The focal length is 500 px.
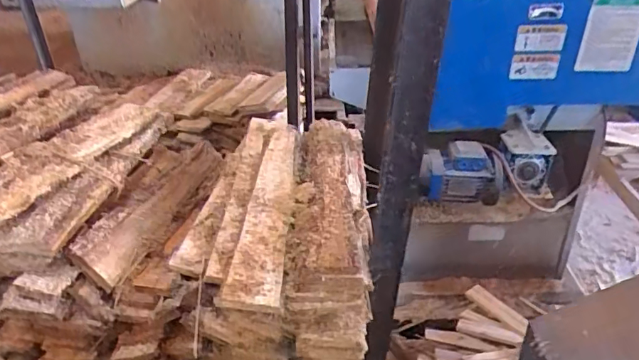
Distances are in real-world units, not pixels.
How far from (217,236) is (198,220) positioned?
0.064 m

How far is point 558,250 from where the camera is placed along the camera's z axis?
1.675 metres

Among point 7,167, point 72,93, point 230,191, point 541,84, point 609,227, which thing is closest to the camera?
point 7,167

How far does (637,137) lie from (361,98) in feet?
4.973

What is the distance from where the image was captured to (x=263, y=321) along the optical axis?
28.73 inches

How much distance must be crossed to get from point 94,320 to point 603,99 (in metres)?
1.323

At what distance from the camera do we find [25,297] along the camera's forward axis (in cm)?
67.4

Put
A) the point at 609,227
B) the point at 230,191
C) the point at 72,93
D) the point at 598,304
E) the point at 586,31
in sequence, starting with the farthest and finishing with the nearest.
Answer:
the point at 609,227, the point at 586,31, the point at 72,93, the point at 230,191, the point at 598,304

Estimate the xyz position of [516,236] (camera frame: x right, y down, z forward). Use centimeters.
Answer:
(67.3, 19.3, 171.3)

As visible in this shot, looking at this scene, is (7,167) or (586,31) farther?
(586,31)

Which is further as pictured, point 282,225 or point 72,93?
point 72,93

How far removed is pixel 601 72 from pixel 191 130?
1889mm

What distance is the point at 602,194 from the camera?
224.7 cm

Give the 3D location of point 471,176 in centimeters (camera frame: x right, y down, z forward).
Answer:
(41.9, -1.1, 138.7)

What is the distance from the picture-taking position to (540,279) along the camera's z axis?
1748mm

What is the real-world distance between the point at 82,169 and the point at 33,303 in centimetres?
25.0

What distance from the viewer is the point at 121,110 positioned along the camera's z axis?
44.76 inches

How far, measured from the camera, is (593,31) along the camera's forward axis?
1203 millimetres

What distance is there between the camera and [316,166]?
3.085ft

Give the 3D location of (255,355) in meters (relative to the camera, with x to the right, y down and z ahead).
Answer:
(-0.098, 0.267, 0.765)

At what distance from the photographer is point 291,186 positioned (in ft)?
2.948

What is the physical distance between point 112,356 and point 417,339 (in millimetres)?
1124

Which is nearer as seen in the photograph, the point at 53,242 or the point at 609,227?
the point at 53,242
